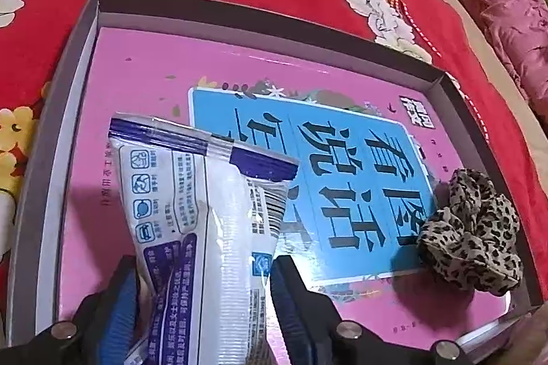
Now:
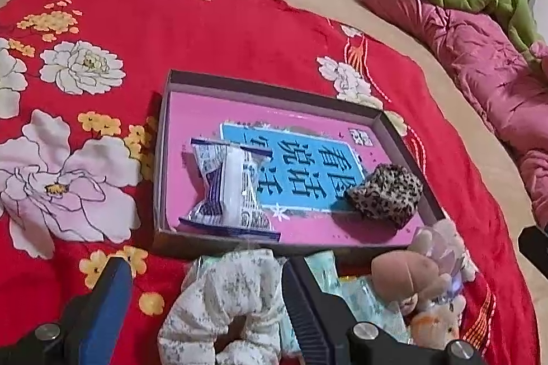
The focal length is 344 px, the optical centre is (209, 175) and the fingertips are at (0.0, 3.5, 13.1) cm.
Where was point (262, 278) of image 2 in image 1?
out of view
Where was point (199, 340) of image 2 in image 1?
out of view
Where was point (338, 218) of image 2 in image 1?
[402, 286]
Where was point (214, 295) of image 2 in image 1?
out of view
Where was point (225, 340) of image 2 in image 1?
out of view
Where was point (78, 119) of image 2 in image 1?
out of view
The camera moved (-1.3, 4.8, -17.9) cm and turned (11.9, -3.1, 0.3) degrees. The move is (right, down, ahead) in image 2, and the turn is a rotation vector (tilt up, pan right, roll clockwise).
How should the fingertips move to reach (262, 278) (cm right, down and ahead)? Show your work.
Same point in image 1: out of view, so can't triangulate
Depth ≈ 19.1 cm
Right of the camera ≈ 3.1 cm
Down from the camera ≈ 5.9 cm
From the fingertips = (right, down, depth) - fingertips = (3.1, 5.9, 19.1) - (0.0, 3.5, 13.1) = (3.1, 2.4, 6.0) cm
Would closing now pinch that exact spot? no
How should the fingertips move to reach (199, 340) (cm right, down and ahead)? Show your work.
Same point in image 1: out of view, so can't triangulate
Depth ≈ 17.8 cm
Right of the camera ≈ -0.6 cm
Down from the camera ≈ 9.2 cm
From the fingertips = (right, down, depth) - fingertips = (-0.6, 9.2, 17.8) - (0.0, 3.5, 13.1) = (-0.6, 5.7, 4.7) cm
Would closing now pinch that exact spot? no
